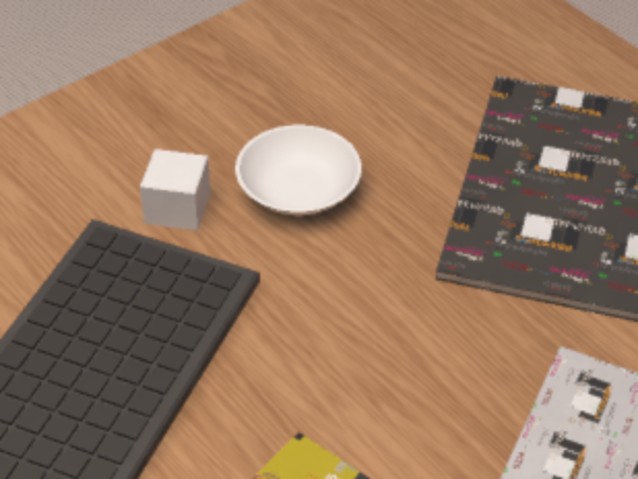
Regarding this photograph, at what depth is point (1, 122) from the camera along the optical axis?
112.9 cm

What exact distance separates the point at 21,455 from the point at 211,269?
0.606 ft

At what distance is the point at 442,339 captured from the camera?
98.1 cm

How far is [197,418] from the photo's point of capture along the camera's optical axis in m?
0.937

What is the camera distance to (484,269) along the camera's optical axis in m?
1.012

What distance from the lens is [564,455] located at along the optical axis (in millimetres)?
899

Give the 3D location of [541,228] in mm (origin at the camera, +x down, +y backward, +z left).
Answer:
(-8, -1040, -161)

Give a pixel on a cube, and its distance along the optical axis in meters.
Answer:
(176, 188), 1.024 meters

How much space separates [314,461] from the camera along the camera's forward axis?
86.7 cm

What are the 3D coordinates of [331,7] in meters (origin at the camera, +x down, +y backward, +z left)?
(-0.198, -1.233, -0.011)

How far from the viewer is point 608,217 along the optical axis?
104.7 cm

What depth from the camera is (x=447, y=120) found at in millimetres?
1133
